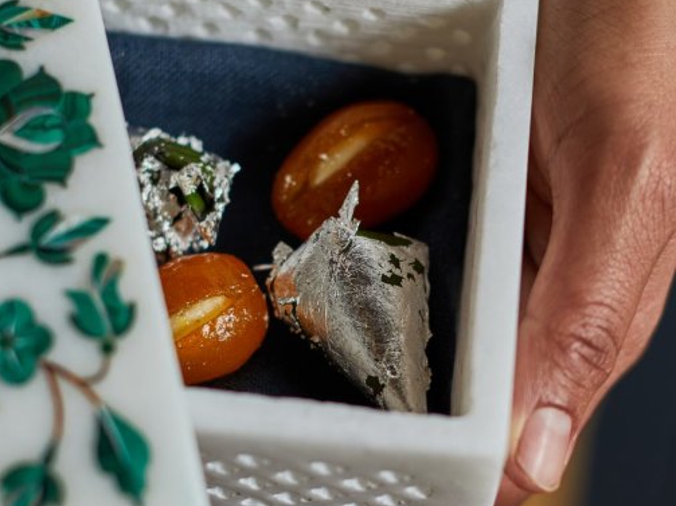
The image puts the silver-wrapped sweet at [359, 306] at a depth of 13.6 in.
Measured point to point, the silver-wrapped sweet at [359, 306] and the glazed orange sweet at [360, 159] are 1.3 in apart.
Relative to the camera, the glazed orange sweet at [360, 159] sits at a depth of 14.3 in.
The distance from the camera to the white marble box at [389, 35] comes out to 14.6 in.
Along the camera's viewing axis, point [566, 200] is 14.7 in out.
